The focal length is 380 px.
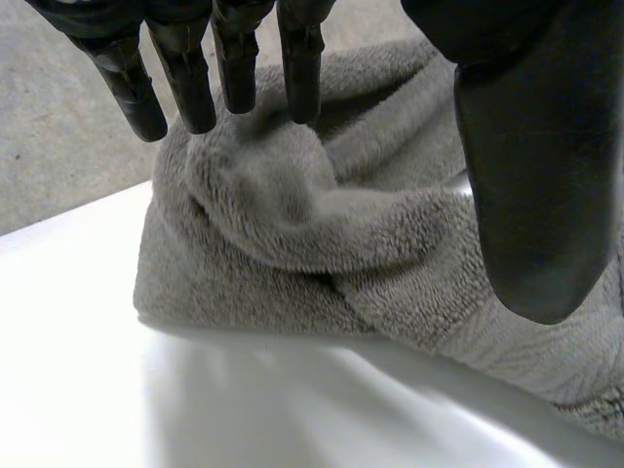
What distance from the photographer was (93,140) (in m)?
0.615

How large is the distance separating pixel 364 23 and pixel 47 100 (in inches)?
24.70

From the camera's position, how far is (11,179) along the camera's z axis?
571mm

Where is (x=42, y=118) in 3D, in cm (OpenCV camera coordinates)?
(-40.9, -18.0, 57.3)

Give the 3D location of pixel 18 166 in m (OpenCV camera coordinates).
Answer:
(-0.445, -0.107, 0.572)

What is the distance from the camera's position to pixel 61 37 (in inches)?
22.11

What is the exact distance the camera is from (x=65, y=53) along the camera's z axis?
0.568 meters

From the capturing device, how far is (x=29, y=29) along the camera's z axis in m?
0.540

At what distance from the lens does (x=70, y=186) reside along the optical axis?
2.017ft

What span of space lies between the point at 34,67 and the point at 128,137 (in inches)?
5.98

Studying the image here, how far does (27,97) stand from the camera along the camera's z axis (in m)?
0.558

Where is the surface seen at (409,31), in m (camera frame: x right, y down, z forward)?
(0.226, -0.484, 0.893)

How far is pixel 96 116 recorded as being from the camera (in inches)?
23.96

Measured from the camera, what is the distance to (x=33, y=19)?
540mm

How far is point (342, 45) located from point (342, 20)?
0.046m
